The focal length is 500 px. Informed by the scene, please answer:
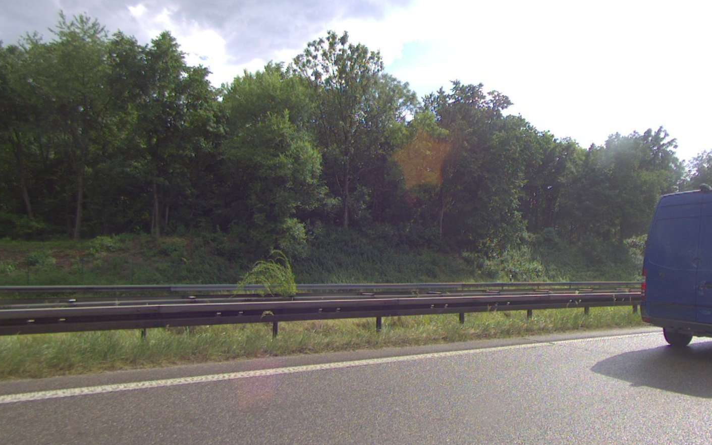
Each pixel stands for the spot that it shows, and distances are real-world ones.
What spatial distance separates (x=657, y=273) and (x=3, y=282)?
88.8ft

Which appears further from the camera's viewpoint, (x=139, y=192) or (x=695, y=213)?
(x=139, y=192)

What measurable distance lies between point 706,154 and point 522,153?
4086 cm

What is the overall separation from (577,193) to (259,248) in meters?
39.9

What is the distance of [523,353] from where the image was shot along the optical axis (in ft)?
24.4

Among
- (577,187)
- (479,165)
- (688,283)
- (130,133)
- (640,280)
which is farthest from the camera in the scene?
(577,187)

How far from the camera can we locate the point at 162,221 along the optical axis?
38057 millimetres

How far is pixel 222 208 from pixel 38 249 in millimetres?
17897

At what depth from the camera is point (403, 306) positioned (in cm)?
894

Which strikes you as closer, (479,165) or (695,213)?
(695,213)

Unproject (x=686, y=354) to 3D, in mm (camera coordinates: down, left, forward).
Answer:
(1966, -5113, 7515)

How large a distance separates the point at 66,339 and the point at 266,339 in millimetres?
2671

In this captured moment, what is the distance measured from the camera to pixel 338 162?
1781 inches

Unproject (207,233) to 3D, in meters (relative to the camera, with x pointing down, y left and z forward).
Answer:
(0.79, 10.87, 36.60)

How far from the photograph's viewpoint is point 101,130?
42464 mm

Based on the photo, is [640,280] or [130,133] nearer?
[640,280]

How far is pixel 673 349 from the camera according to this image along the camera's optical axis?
25.9 ft

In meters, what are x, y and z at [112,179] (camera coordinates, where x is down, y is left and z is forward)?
(-3.21, 19.13, 39.62)

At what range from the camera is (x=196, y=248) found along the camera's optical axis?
3349cm

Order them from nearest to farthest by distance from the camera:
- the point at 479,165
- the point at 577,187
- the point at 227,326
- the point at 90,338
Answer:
the point at 90,338
the point at 227,326
the point at 479,165
the point at 577,187

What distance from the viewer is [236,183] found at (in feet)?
165

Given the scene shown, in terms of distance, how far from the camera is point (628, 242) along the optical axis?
319 inches

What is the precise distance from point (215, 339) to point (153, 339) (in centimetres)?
82
